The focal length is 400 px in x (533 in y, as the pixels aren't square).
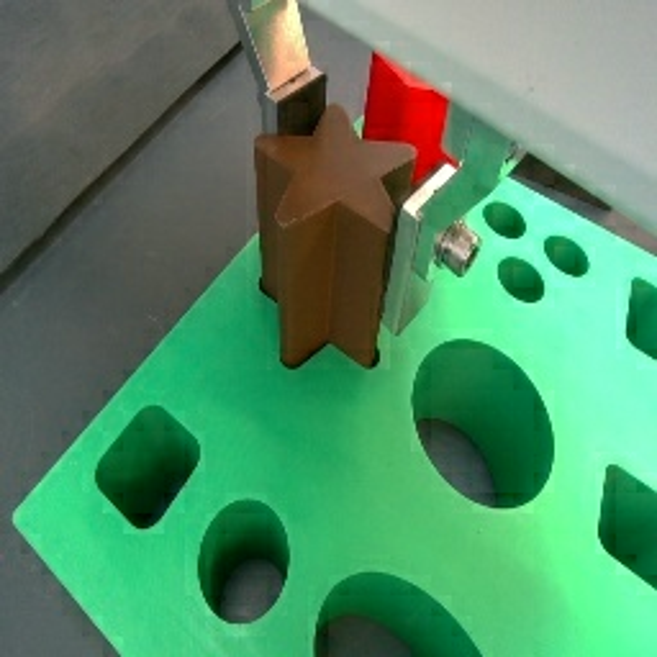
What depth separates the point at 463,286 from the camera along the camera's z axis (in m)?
0.175

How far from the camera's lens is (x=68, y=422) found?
18.8cm

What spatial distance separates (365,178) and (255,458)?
0.075m

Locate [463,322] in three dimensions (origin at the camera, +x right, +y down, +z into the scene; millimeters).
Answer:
(59, -3, 165)

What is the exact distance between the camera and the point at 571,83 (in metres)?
0.061

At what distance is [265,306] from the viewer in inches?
6.29

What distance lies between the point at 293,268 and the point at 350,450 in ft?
0.159

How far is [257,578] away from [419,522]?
0.074m

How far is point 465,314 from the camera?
167 millimetres

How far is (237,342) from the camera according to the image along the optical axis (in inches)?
5.93

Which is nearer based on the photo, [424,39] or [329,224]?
[424,39]

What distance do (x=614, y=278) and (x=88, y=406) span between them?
0.830 feet

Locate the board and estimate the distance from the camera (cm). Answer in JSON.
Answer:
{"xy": [180, 553], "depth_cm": 11.7}

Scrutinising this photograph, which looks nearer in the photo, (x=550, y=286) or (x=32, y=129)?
(x=550, y=286)

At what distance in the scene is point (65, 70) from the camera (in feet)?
0.830

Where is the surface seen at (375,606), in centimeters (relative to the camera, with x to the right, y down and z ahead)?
(1.9, 7.1, 13.7)

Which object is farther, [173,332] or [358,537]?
[173,332]

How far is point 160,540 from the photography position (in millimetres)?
118
